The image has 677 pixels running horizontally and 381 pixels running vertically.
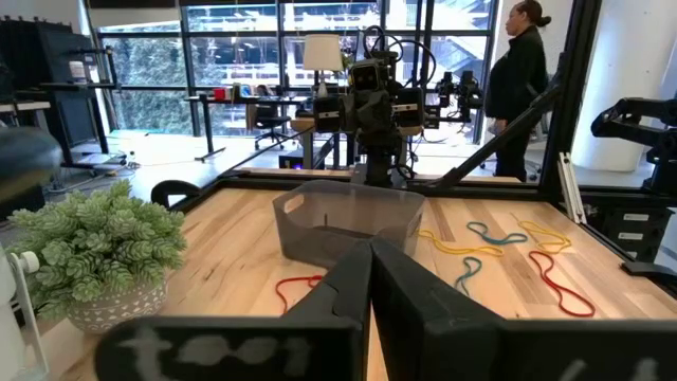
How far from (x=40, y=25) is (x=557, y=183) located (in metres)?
4.670

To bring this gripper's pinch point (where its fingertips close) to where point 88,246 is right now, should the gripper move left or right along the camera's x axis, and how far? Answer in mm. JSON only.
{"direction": "left", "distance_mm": 232}

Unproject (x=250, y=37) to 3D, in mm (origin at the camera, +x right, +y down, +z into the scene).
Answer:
(-986, -1708, 3713)

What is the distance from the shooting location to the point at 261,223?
1.993 feet

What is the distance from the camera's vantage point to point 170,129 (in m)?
4.094

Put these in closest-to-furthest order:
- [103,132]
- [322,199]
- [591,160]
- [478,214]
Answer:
[322,199], [478,214], [591,160], [103,132]

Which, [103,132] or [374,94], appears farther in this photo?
[103,132]

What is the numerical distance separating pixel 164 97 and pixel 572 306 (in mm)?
4462

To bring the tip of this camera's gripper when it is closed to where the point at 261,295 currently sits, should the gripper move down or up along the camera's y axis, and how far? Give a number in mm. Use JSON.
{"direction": "down", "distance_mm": 102}

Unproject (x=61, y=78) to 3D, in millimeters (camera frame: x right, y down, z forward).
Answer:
(-2902, -1203, 3527)

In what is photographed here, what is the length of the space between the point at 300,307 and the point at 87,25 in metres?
4.974

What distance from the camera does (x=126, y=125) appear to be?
412.2 centimetres

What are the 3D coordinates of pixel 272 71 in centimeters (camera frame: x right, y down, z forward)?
(-75.8, -136.6, 379.7)

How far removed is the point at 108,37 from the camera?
385.8cm

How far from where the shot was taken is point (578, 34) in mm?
609

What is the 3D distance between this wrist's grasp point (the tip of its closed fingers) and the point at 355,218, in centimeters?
46.7

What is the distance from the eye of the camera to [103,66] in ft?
12.660

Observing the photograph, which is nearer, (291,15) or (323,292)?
(323,292)

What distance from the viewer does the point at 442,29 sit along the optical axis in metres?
3.555

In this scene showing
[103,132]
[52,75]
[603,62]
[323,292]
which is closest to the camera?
[323,292]

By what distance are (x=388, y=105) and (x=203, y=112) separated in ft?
12.107

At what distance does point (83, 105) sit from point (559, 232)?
4.551m

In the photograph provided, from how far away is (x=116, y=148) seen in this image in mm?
3922

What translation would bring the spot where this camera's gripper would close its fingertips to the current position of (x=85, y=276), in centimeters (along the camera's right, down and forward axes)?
(-23.0, 5.2, 18.2)

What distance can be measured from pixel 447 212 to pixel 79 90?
4372mm

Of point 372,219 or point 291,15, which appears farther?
point 291,15

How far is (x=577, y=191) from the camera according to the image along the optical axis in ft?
2.088
